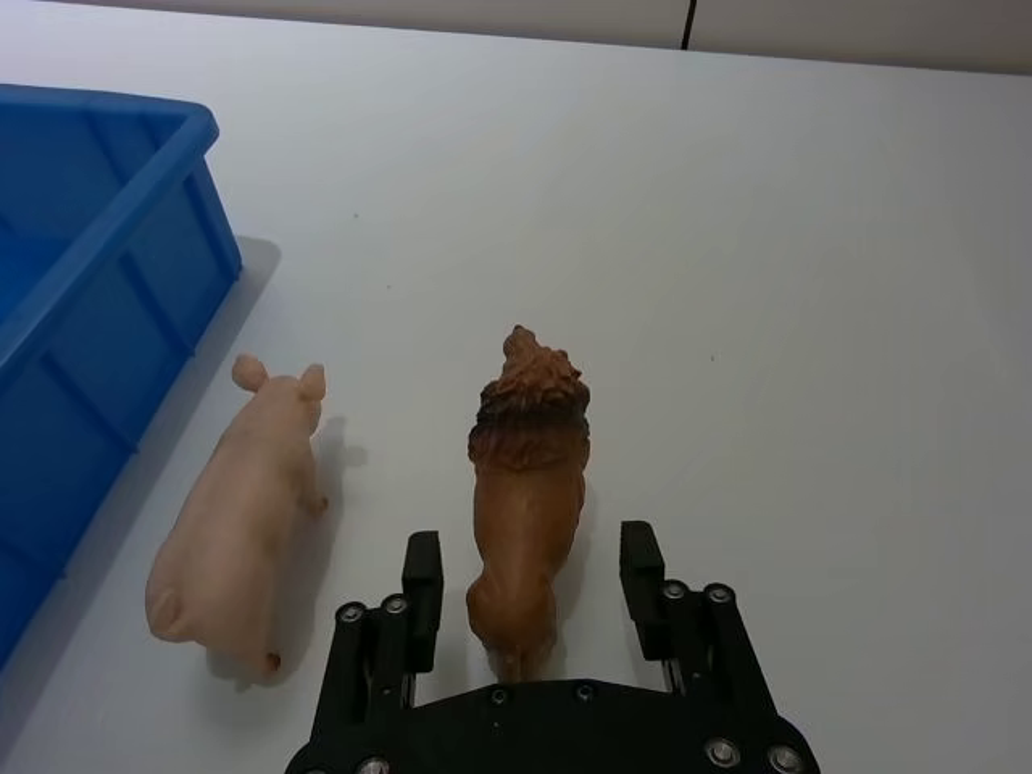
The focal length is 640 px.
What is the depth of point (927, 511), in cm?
21.8
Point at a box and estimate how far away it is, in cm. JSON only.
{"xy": [99, 307], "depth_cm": 20.0}
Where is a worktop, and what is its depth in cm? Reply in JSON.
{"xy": [805, 323], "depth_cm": 27.7}
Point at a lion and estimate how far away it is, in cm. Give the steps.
Pixel: (531, 500)
Endpoints: (474, 502), (583, 503)
Span in pixels = √((583 - 474)² + (503 - 502)²) = 109 px
Actual span ≈ 2.9 cm
Depth = focal length × actual span / span in pixels = 640 × 2.9 / 109 = 17.0 cm
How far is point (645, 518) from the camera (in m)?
0.217
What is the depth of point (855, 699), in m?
0.181
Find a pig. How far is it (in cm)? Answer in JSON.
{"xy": [242, 518], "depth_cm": 16.5}
